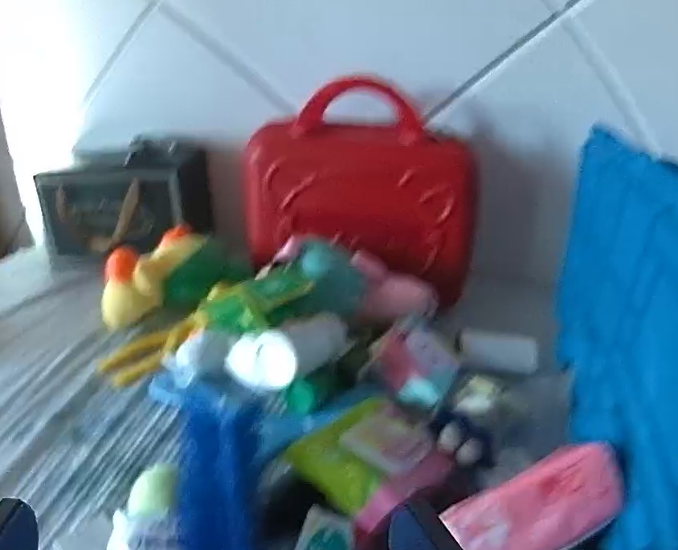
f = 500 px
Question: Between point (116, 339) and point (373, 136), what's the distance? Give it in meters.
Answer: 0.413 meters

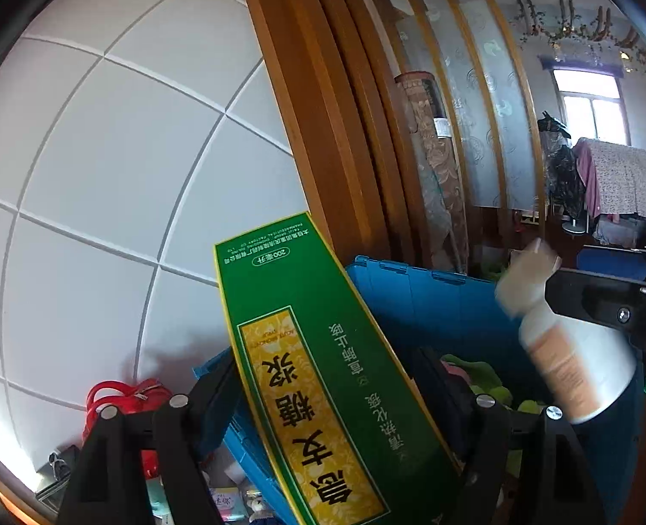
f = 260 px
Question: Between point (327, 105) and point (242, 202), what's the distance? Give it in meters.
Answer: 0.361 meters

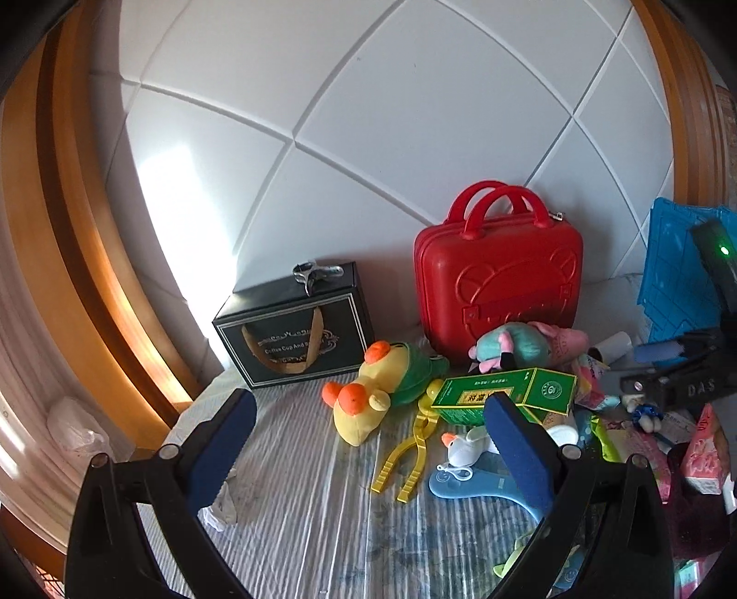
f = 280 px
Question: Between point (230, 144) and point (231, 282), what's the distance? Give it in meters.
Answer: 0.285 meters

